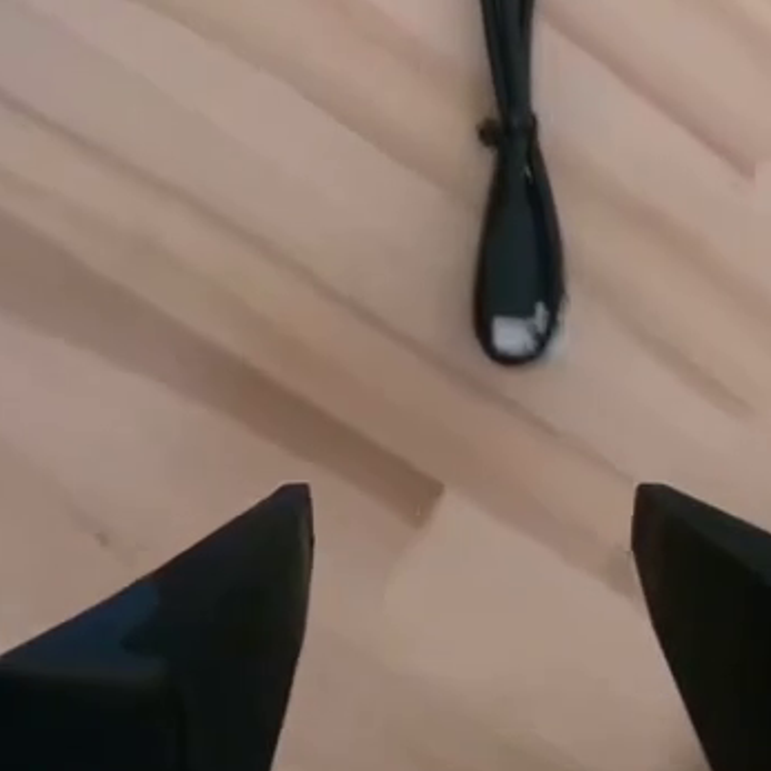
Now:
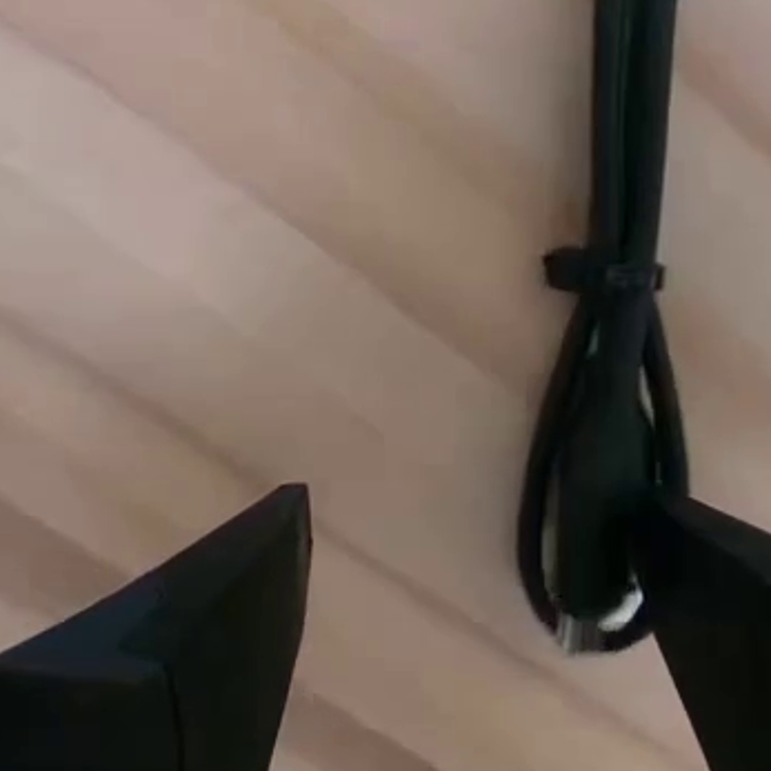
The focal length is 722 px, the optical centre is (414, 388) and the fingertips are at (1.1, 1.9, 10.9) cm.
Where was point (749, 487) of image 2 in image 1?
[614, 258]
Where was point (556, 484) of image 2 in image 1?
[488, 260]
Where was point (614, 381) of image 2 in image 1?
[511, 189]
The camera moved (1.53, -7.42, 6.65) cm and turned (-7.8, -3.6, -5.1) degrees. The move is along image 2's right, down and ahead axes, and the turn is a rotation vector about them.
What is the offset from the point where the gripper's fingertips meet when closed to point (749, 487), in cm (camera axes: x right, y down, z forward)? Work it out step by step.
In image 1: (614, 258)
Lens distortion: small
Corrected for the turn = (614, 258) rotated by (7.8, 3.6, 5.1) degrees = (687, 171)
Disparity in y = 171 - 487 = -316 px
Pixels from centre = 171 - 388 = -217 px
Depth = (focal length · move down - pixels from centre · move ahead) / disparity = (722 · (-7.42) - (-217) · 6.65) / (-316) = (-5357.24 - (-1443.05)) / (-316) = -3914.19 / (-316) = 12.4 cm
Right of the camera = (x - centre x) · depth / focal length = (749 - 414) · 12.4 / 722 = 5.8 cm
Down from the camera = (y - centre y) · depth / focal length = (487 - 388) · 12.4 / 722 = 1.7 cm
From the fingertips = (right, down, depth) - fingertips = (5.8, 1.7, 12.4) - (1.1, 1.9, 10.9) = (4.7, -0.2, 1.5) cm
Would closing now pinch that exact spot? maybe
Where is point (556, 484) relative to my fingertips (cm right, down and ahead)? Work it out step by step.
In image 1: (488, 260)
Lens distortion: small
Corrected for the turn = (488, 260) rotated by (7.8, 3.6, 5.1) degrees = (554, 163)
Disparity in y = 163 - 484 = -321 px
Pixels from centre = 163 - 388 = -225 px
Depth = (focal length · move down - pixels from centre · move ahead) / disparity = (722 · (-7.42) - (-225) · 6.65) / (-321) = (-5357.24 - (-1496.25)) / (-321) = -3860.99 / (-321) = 12.0 cm
Right of the camera = (x - centre x) · depth / focal length = (556 - 414) · 12.0 / 722 = 2.4 cm
Down from the camera = (y - centre y) · depth / focal length = (484 - 388) · 12.0 / 722 = 1.6 cm
From the fingertips = (right, down, depth) - fingertips = (2.4, 1.6, 12.0) - (1.1, 1.9, 10.9) = (1.3, -0.3, 1.1) cm
Would closing now pinch that exact spot? maybe
